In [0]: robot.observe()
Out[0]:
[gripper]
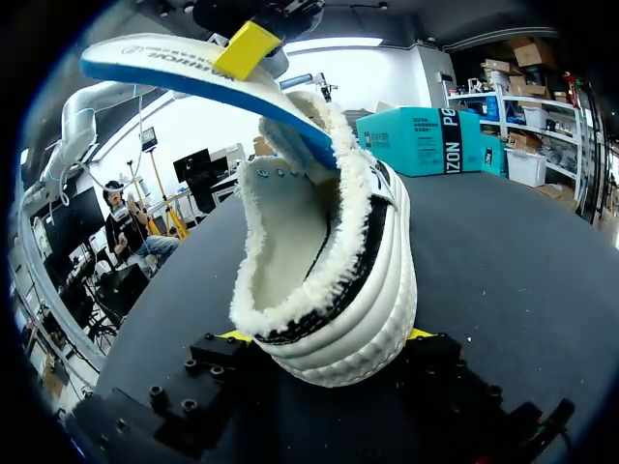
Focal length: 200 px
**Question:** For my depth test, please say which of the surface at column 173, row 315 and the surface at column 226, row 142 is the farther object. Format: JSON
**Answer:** {"result": "surface at column 226, row 142"}

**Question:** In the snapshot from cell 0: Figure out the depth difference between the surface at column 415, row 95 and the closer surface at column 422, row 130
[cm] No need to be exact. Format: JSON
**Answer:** {"result_cm": 218}

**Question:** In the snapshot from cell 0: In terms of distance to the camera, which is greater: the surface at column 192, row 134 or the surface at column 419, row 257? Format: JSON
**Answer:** {"result": "surface at column 192, row 134"}

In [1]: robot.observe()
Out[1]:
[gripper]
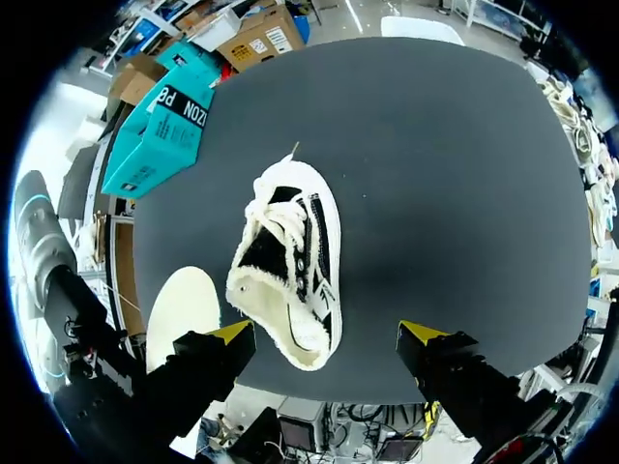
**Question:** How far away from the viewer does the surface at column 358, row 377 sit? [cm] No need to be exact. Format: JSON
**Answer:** {"result_cm": 25}

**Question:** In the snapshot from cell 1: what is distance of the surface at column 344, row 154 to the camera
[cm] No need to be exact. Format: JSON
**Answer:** {"result_cm": 26}

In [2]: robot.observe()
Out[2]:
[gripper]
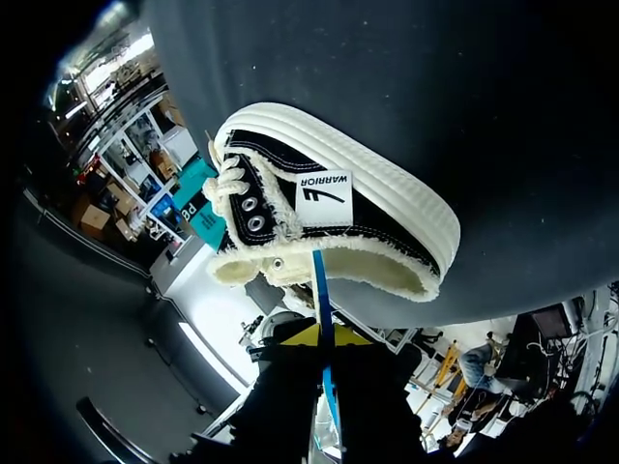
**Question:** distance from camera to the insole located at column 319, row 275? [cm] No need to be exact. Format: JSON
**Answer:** {"result_cm": 11}

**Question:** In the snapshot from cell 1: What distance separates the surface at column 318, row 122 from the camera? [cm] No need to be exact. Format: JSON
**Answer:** {"result_cm": 27}

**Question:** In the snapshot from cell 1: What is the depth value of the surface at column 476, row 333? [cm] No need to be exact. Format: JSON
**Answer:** {"result_cm": 20}

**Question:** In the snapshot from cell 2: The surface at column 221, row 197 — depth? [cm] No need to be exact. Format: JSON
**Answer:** {"result_cm": 15}

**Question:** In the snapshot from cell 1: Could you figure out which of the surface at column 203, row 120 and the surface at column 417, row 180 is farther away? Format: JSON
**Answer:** {"result": "surface at column 203, row 120"}

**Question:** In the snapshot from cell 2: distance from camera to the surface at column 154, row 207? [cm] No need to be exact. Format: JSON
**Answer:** {"result_cm": 208}

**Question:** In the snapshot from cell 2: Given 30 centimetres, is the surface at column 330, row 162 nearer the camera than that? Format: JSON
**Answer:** {"result": true}

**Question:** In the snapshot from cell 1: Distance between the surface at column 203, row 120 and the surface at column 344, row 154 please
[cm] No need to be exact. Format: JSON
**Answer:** {"result_cm": 36}

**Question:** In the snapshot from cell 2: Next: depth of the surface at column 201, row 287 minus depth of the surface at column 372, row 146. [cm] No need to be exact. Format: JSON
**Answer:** {"result_cm": 295}

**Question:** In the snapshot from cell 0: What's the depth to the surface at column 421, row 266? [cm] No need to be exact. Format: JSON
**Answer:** {"result_cm": 14}

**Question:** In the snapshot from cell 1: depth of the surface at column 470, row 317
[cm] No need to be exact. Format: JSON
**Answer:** {"result_cm": 21}

